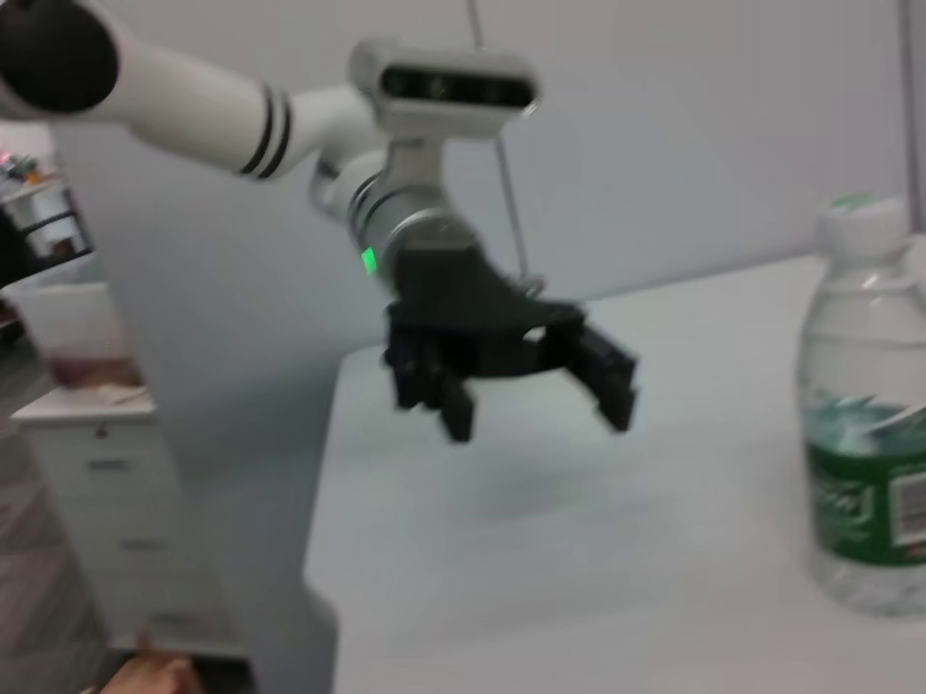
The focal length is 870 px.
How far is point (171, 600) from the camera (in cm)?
168.4
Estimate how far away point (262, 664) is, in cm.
101.9
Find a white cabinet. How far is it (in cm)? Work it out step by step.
Position in the image: (117, 506)
Edges: (76, 390), (187, 651)
Span in the image = √((187 - 76)² + (651 - 390)²) = 284 px
Real span ≈ 55.0 cm
Distance = focal length · real span / span in the image = 870 · 55.0 / 284 = 168.5 cm
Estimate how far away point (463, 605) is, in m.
0.448
